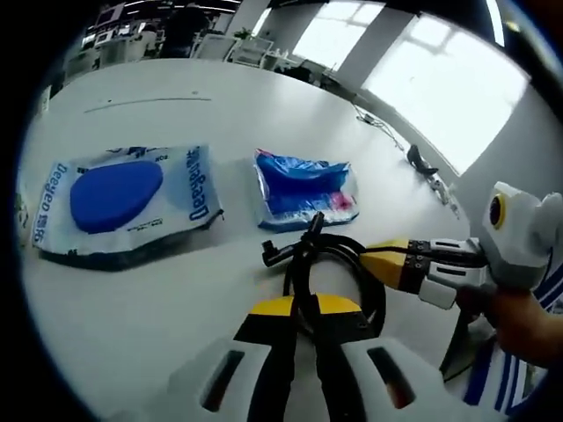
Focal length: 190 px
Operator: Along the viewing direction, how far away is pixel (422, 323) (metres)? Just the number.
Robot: 0.176
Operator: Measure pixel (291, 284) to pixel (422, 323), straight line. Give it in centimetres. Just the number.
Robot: 19.6
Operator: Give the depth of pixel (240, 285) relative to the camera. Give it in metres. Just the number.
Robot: 0.125
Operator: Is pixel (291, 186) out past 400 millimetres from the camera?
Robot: No
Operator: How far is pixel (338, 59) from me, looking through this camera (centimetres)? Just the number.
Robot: 223.2
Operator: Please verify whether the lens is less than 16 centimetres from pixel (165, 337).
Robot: Yes
